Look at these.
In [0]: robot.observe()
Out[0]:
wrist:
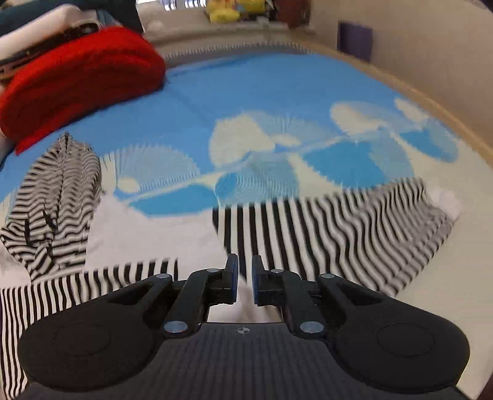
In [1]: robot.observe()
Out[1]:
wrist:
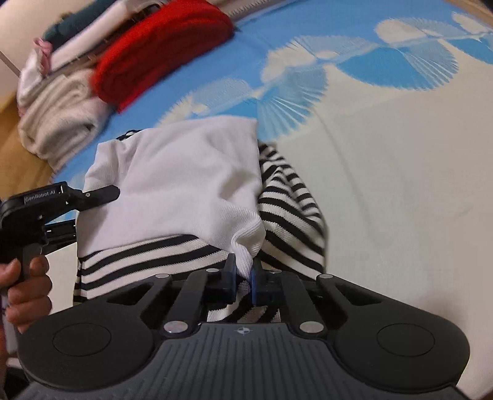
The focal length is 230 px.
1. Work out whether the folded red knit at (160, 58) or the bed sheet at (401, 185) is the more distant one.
the folded red knit
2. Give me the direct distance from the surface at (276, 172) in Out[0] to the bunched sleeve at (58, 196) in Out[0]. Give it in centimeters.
around 38.4 centimeters
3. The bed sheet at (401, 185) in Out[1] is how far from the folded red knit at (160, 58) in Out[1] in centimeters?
around 84.3 centimeters
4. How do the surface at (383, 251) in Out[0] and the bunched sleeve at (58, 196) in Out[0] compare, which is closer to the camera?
the surface at (383, 251) in Out[0]
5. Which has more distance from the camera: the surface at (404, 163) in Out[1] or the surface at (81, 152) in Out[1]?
the surface at (81, 152) in Out[1]
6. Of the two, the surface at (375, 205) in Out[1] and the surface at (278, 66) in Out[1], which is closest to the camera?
the surface at (375, 205) in Out[1]
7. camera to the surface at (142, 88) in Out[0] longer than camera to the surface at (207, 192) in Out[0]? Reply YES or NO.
YES
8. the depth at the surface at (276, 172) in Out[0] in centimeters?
around 35.1 centimeters
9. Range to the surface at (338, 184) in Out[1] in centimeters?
around 22.2 centimeters
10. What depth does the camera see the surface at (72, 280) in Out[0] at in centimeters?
around 22.5 centimeters
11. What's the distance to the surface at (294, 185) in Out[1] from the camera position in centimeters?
around 22.9 centimeters
